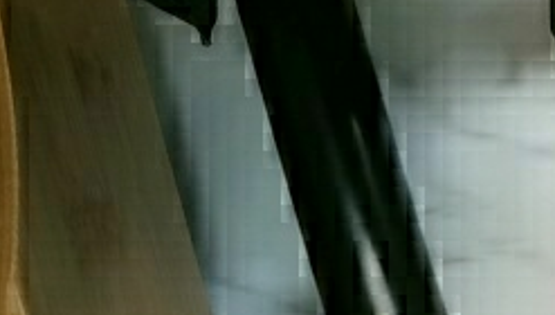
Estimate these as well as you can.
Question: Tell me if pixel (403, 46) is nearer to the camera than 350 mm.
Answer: Yes

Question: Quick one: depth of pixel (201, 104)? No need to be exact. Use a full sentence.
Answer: The estimated depth of pixel (201, 104) from the camera is 222 mm.

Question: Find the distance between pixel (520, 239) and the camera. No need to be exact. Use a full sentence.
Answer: Relative to the camera, pixel (520, 239) sits at a depth of 206 mm.

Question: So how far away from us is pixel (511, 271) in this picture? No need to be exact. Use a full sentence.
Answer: In this image, the depth of pixel (511, 271) is roughly 206 mm.

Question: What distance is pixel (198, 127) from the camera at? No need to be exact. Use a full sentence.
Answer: Along the camera's viewing axis, pixel (198, 127) is 222 mm out.

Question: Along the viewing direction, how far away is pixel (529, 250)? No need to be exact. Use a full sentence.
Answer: The distance from the camera to pixel (529, 250) is 206 mm.

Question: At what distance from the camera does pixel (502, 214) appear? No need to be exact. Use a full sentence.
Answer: Relative to the camera, pixel (502, 214) sits at a depth of 207 mm.

